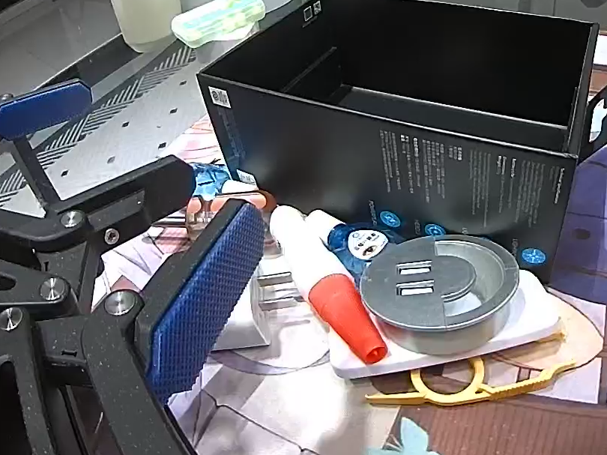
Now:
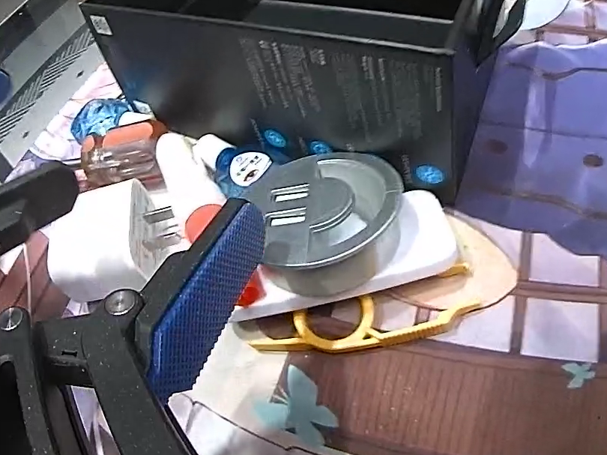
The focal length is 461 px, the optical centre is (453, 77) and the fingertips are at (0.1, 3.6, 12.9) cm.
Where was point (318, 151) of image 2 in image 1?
[433, 233]
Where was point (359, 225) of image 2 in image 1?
[479, 297]
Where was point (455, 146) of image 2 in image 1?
[559, 232]
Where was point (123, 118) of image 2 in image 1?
[226, 185]
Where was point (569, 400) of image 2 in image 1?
out of view
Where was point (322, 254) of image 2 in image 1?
[454, 319]
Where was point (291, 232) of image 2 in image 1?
[419, 301]
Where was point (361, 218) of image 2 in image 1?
[478, 291]
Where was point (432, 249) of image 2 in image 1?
[537, 319]
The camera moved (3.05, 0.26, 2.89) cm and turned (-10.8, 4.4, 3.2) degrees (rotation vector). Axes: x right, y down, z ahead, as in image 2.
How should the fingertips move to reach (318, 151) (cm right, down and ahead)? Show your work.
Match in image 1: (433, 233)
Lens distortion: small
Without the rotation = (433, 233) rotated by (10.8, -4.4, -3.2) degrees = (405, 143)
Disparity in x = 405 - 318 = 87 px
Pixels from centre = 405 - 453 = -48 px
Depth = (focal length · move right - pixels from centre · move ahead) / disparity = (461 · 3.05 - (-48) · 2.89) / 87 = (1406.05 - (-138.72)) / 87 = 1544.77 / 87 = 17.8 cm
Right of the camera ≈ -5.4 cm
Down from the camera ≈ 3.0 cm
Offset = (right, down, depth) - fingertips = (-5.4, 3.0, 17.8) - (0.1, 3.6, 12.9) = (-5.5, -0.6, 4.9) cm
Is that point where the fingertips would close? no
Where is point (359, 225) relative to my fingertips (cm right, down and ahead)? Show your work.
Match in image 1: (479, 297)
Lens distortion: too large to triangulate
Depth ≈ 13.0 cm
Right of the camera ≈ -2.8 cm
Down from the camera ≈ 4.4 cm
Offset = (right, down, depth) - fingertips = (-2.8, 4.4, 13.0) - (0.1, 3.6, 12.9) = (-2.9, 0.8, 0.1) cm
Is that point where the fingertips would close? maybe
